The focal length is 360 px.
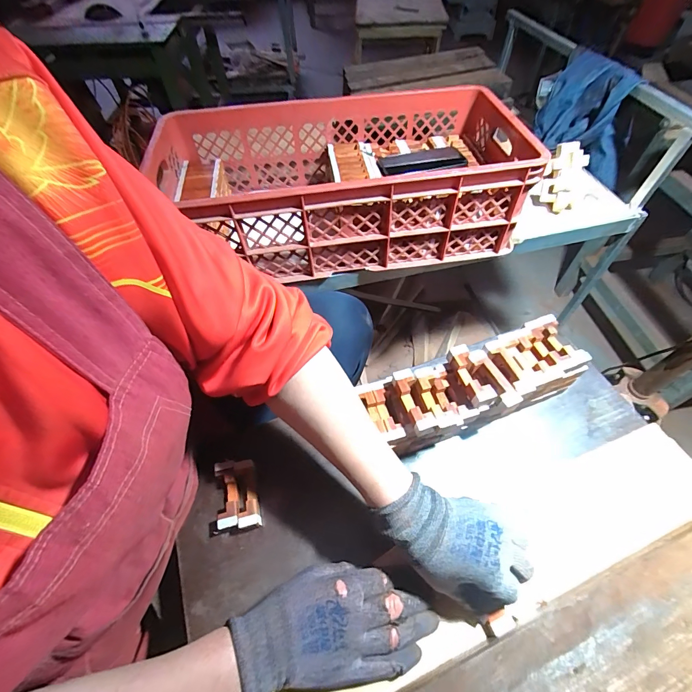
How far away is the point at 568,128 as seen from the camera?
844mm

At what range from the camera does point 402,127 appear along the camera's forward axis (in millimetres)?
770

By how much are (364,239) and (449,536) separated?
470 millimetres

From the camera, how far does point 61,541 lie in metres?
0.194

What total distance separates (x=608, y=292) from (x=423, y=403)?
1215mm

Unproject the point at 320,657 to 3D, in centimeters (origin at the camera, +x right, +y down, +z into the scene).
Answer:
(-2.3, 28.2, 32.5)

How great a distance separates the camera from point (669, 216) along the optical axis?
1.422 metres

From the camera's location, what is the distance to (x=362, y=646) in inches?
13.09

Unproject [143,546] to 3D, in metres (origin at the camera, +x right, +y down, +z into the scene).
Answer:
(-0.211, 0.209, 0.375)

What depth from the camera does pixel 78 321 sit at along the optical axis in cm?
20.2

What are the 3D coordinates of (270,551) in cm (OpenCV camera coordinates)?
(-8.9, 24.1, 42.2)

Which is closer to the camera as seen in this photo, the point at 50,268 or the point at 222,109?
the point at 50,268

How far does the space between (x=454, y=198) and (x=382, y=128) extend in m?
0.301

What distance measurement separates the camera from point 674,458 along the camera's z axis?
0.462 m

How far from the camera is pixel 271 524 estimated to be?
436 millimetres

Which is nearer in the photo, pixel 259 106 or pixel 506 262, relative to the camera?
pixel 259 106

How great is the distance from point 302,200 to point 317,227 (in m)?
0.058

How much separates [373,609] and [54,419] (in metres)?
0.317

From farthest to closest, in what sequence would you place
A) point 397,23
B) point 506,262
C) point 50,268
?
1. point 397,23
2. point 506,262
3. point 50,268

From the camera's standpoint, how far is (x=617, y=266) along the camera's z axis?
5.705 feet

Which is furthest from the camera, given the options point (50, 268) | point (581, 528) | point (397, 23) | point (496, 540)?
point (397, 23)

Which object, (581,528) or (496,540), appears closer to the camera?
(496,540)

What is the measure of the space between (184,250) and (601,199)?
0.901 meters
